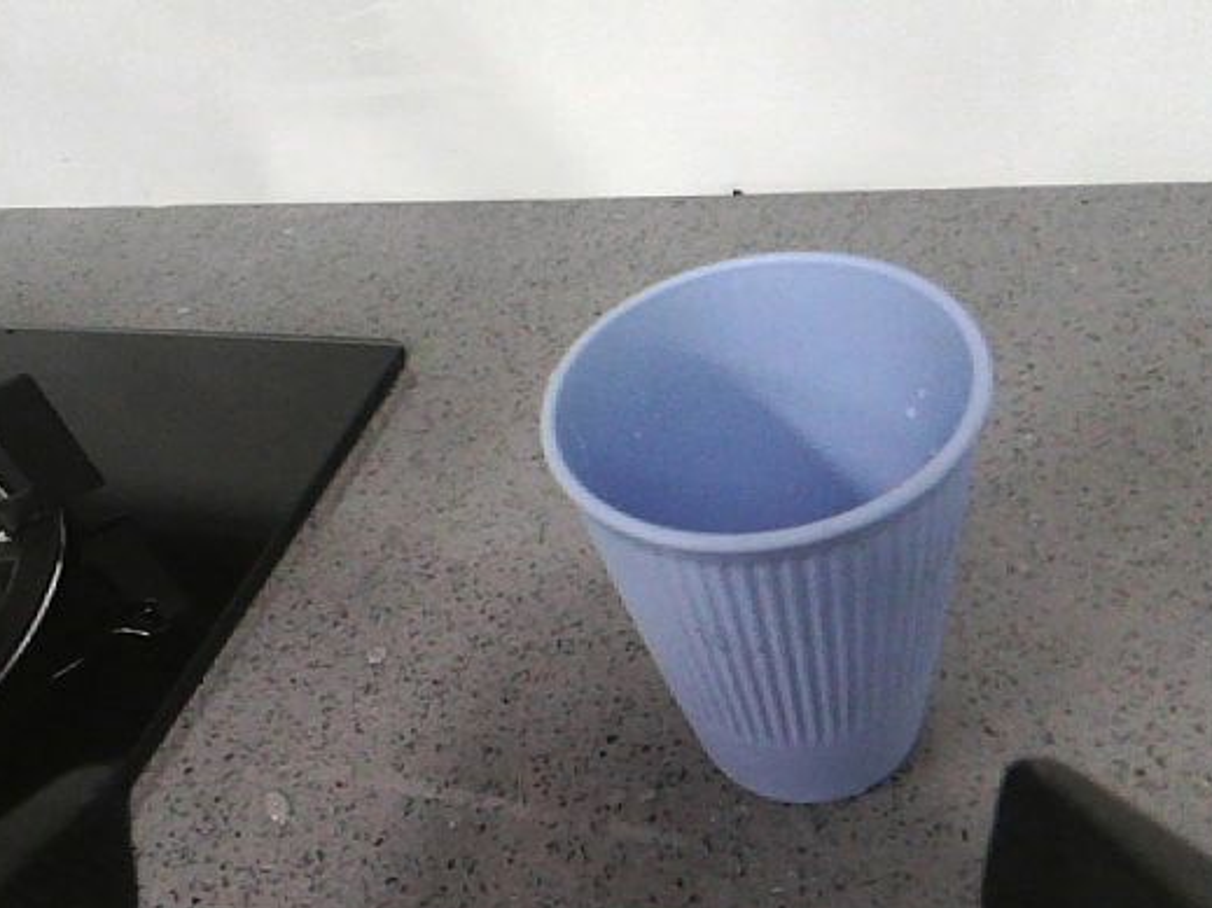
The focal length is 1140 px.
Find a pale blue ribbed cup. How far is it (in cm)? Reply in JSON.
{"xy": [764, 425], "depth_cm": 25.1}
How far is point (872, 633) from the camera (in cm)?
21.2
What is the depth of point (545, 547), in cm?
34.9
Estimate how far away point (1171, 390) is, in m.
0.333
